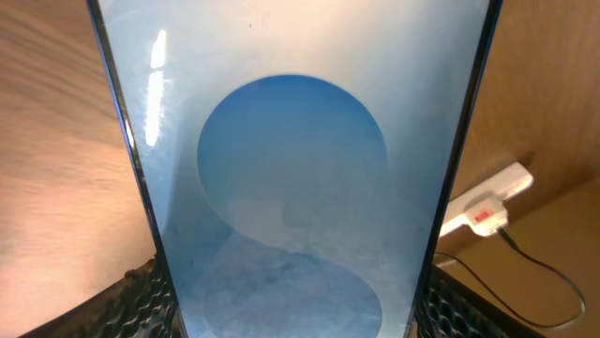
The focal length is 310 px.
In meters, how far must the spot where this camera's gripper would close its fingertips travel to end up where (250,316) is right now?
0.020

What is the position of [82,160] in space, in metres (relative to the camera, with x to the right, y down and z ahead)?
(-0.126, -0.006, 0.174)

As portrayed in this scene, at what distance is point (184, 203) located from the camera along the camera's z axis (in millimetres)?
82

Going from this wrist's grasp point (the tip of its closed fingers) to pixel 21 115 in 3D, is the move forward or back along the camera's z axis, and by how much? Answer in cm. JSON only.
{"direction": "forward", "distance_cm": 4.8}

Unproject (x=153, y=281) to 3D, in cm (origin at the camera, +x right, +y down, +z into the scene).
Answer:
(-4.4, 3.3, 9.0)

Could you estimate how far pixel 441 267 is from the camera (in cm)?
77.4

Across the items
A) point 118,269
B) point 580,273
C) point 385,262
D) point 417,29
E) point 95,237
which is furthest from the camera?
point 580,273

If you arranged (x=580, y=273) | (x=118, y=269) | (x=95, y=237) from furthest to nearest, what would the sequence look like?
(x=580, y=273), (x=118, y=269), (x=95, y=237)

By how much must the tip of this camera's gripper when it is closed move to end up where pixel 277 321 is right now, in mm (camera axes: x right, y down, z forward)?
(-7, 16, 4)

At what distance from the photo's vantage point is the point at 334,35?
0.067 meters

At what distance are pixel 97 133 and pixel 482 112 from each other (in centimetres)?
31.3

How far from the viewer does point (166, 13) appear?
0.065 meters

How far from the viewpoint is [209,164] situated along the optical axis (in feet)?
0.258

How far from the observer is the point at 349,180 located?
80 mm

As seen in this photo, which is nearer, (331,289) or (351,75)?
(351,75)

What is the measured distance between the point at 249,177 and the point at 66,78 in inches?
4.70

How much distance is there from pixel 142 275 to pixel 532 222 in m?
0.852

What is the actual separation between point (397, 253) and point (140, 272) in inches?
2.88

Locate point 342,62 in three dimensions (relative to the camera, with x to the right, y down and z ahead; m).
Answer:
(0.010, -0.025, 0.070)

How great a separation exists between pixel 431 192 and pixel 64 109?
0.557 ft

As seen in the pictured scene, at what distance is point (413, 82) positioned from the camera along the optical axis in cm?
7.2

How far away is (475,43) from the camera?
68mm

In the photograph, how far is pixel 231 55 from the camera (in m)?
0.069

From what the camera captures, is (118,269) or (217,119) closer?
(217,119)

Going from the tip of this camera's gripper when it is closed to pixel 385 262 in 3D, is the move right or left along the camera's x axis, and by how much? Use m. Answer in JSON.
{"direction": "right", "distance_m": 0.026}

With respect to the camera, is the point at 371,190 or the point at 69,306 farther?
the point at 69,306

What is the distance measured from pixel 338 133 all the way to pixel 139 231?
0.733 ft
